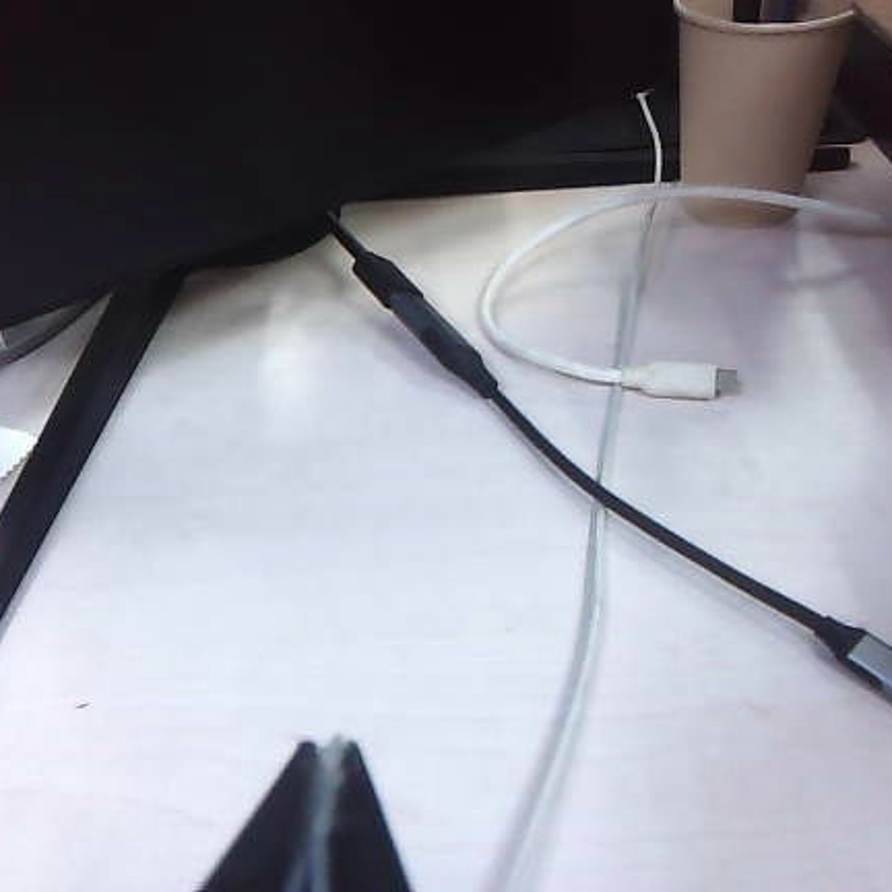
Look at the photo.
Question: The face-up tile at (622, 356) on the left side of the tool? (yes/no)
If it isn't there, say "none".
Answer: none

Question: What is the forward (approach-axis) distance from the jaw tips to the paper cup at (752, 89)? Report lengths in centimeters. If it isn't there, say "none".
Answer: 33.9

